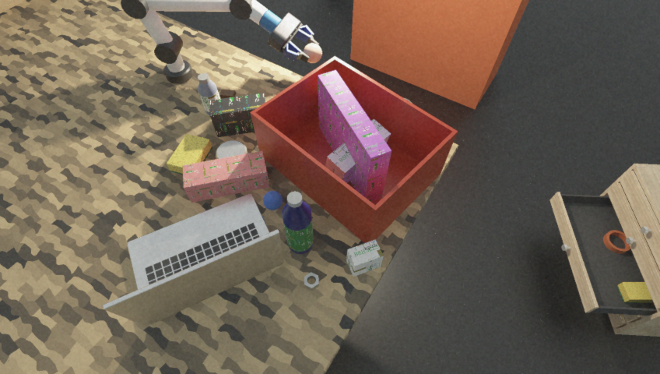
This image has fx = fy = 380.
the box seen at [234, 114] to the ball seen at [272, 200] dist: 287 millimeters
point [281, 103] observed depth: 995 millimeters
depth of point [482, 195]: 1965 millimeters
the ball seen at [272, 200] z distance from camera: 945 millimeters
